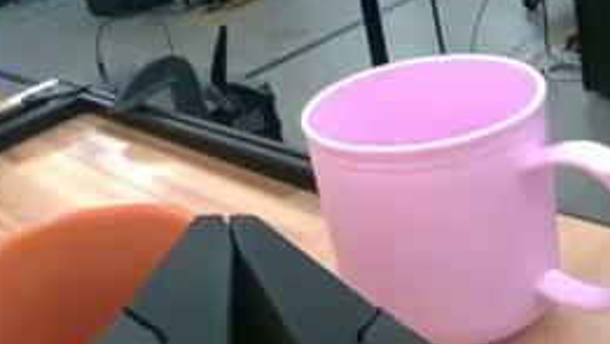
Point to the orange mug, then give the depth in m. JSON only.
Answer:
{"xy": [50, 307], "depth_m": 0.242}

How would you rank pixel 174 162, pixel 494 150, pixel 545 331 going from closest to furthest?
pixel 494 150, pixel 545 331, pixel 174 162

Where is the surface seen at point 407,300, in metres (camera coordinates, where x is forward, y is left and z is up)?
(0.286, -0.035, -0.045)

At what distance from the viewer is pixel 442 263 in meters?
0.27

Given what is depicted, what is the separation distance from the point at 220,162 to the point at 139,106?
0.532 feet

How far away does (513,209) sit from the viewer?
26.4 cm

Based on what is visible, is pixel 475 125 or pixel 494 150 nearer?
pixel 494 150

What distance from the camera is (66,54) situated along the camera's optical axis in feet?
13.34

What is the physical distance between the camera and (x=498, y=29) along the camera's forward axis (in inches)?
119.08

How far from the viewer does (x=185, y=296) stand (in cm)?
7.8

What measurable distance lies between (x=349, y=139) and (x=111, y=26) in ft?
14.67

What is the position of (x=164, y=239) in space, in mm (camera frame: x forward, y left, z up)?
(232, 44, -21)

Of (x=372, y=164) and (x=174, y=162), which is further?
(x=174, y=162)

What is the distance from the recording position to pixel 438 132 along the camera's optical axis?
1.047ft

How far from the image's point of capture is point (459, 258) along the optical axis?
27.1cm

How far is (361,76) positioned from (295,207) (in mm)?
213

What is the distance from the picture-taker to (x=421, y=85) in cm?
31.7
